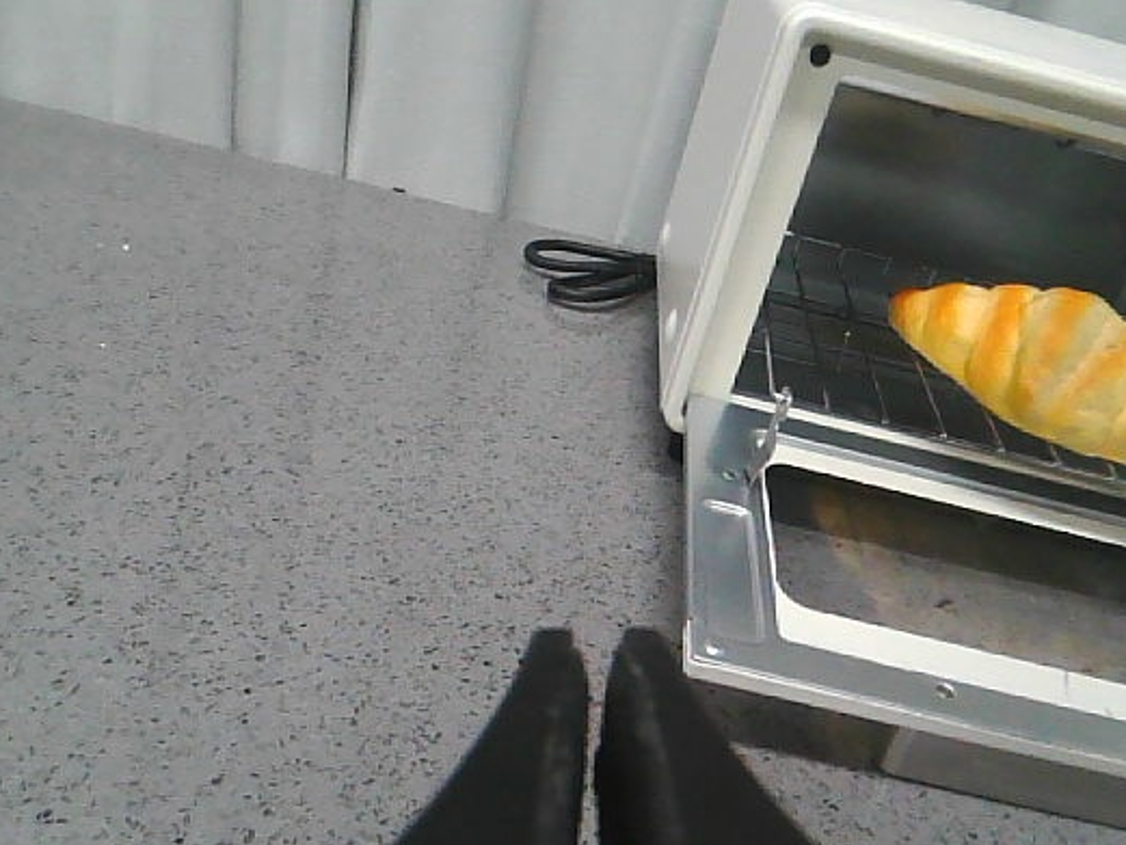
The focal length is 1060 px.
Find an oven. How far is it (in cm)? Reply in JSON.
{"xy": [742, 210], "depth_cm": 41.2}
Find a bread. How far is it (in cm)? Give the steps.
Location: (1088, 379)
Edge pixels: (1055, 446), (1115, 312)
Size in the image = √((1115 - 1055)² + (446 - 312)²) = 147 px
Actual size ≈ 5.8 cm
Distance = focal length × actual size / size in the image = 1060 × 5.8 / 147 = 41.8 cm
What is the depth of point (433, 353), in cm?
52.0
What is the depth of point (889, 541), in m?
0.47
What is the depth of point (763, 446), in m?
0.41
